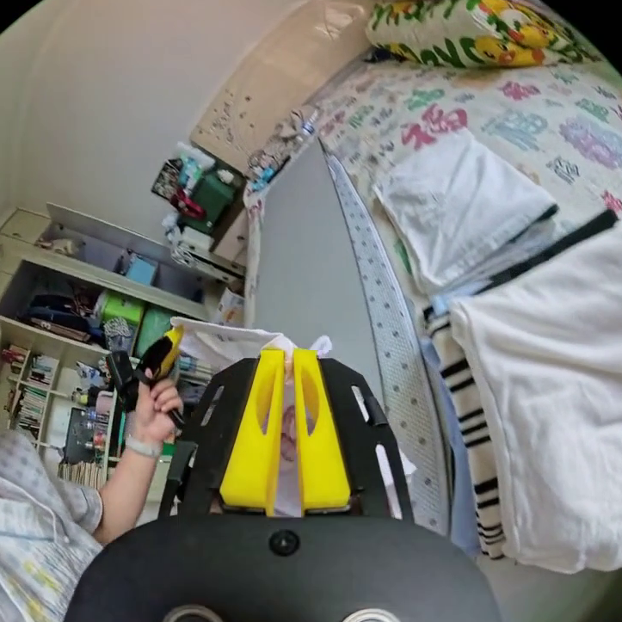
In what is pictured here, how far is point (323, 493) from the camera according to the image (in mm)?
53

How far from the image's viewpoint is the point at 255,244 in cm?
133.2

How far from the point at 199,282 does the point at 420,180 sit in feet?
10.195

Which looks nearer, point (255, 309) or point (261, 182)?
point (255, 309)

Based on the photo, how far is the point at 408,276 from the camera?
527 mm

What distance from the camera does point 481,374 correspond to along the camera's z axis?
0.253m

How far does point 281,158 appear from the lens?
1.590 meters

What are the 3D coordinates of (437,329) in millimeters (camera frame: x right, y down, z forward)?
(197, 23, 355)

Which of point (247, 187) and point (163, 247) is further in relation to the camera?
point (163, 247)

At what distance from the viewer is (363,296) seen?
60.2 cm

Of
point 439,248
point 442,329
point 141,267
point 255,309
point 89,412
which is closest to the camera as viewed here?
point 442,329

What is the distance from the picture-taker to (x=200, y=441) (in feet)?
0.211

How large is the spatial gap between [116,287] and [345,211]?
7.883 feet

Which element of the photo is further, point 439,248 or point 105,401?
point 105,401

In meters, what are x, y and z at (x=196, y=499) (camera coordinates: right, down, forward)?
(-0.030, 0.049, 0.047)

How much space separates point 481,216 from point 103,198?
3.113 m

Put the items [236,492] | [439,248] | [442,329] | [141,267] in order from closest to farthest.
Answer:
[236,492] → [442,329] → [439,248] → [141,267]

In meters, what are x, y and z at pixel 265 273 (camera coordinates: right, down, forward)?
(-0.201, -0.173, 1.084)

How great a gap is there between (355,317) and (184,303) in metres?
2.539

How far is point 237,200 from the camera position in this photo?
6.594 feet

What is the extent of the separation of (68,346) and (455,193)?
2938 millimetres

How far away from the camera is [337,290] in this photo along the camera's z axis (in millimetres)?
682

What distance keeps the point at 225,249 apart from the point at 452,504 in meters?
2.248
